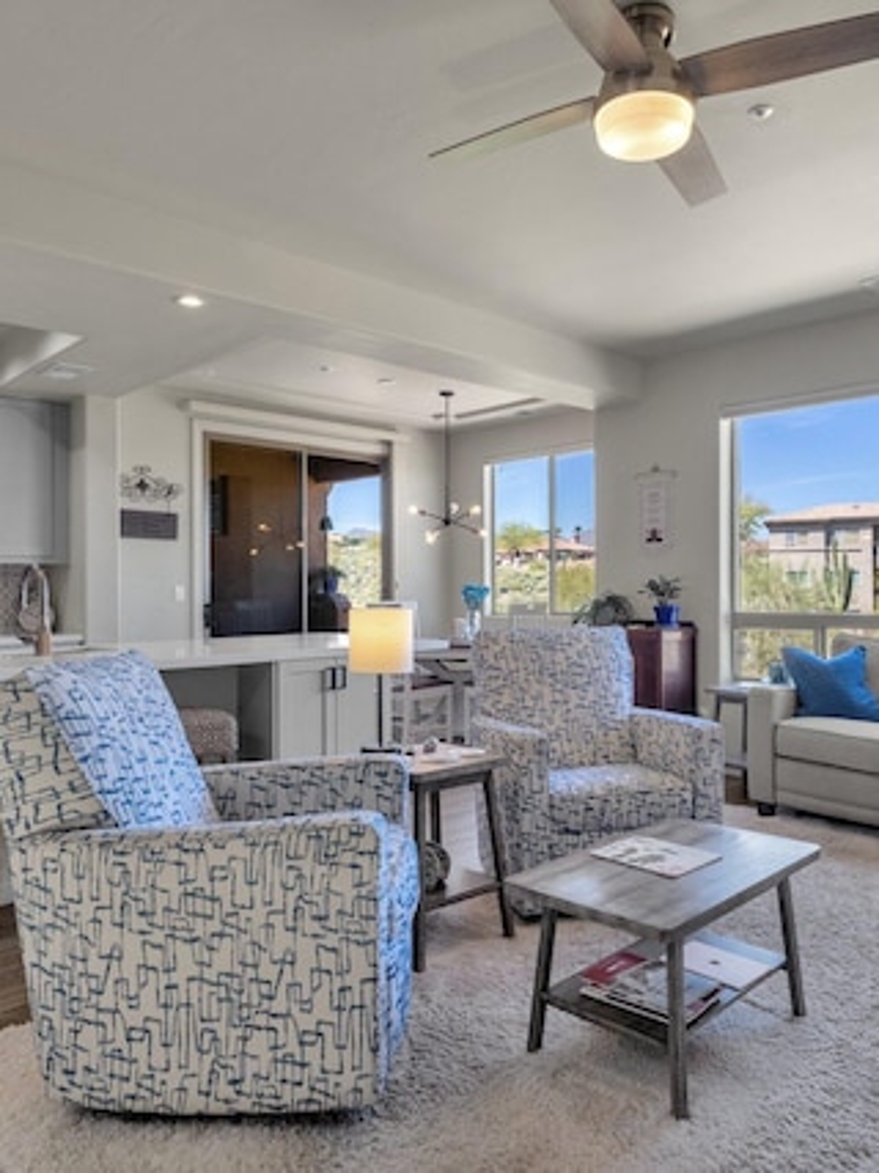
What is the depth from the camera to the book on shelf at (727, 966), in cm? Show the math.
Edge pixels: (683, 946), (771, 972)
Physical size parallel to the image plane ~ 24.7 cm
Size in the image = sqrt((771 - 683)**2 + (972 - 946)**2) = 92 px
Focal length ~ 870 px
Distance = focal length * physical size / size in the image = 870 * 24.7 / 92 = 233.6 cm
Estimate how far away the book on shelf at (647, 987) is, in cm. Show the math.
Edge pixels: (590, 966), (714, 1006)
Physical size parallel to the image plane ~ 33.2 cm
Size in the image = sqrt((714 - 590)**2 + (1006 - 966)**2) = 130 px
Distance = focal length * physical size / size in the image = 870 * 33.2 / 130 = 222.2 cm
